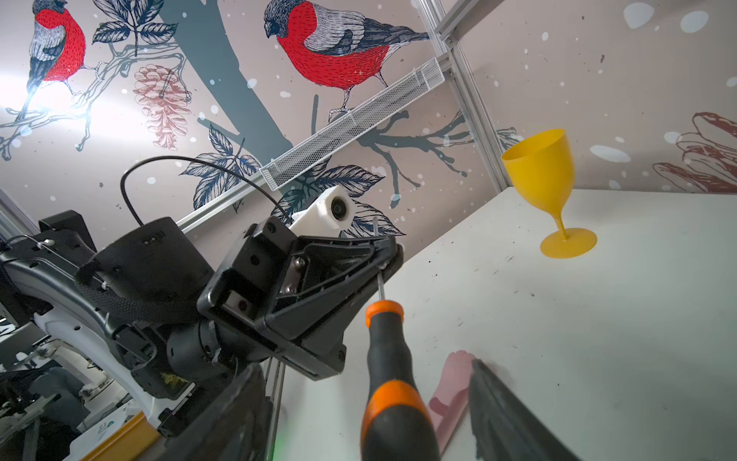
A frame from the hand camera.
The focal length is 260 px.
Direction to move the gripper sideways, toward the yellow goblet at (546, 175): right.
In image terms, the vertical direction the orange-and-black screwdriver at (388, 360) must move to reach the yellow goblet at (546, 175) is up.
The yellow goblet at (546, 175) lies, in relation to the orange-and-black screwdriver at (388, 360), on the right side of it in the image.
